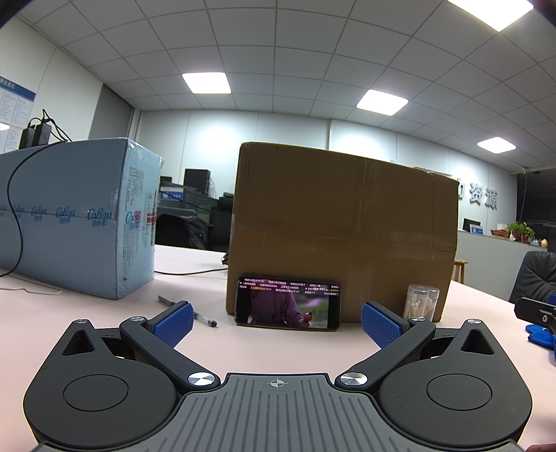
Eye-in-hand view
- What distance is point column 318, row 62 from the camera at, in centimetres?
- approx. 234.7 cm
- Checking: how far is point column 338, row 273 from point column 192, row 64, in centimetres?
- approx. 323.1 cm
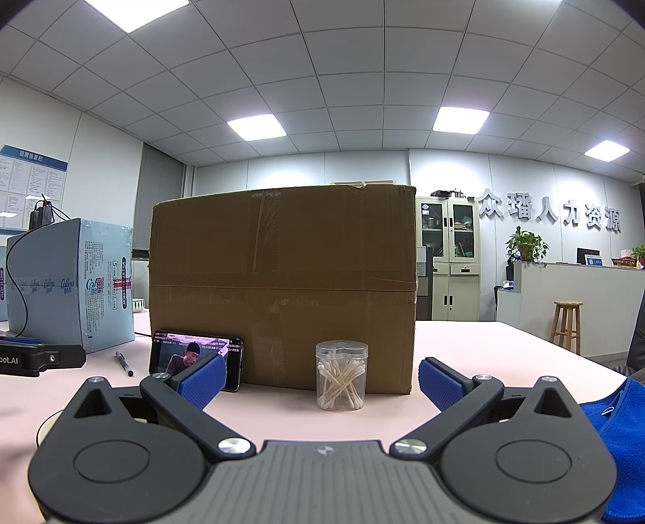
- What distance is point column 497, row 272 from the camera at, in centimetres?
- approx. 360.4 cm
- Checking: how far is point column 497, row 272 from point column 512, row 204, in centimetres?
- approx. 102.3 cm
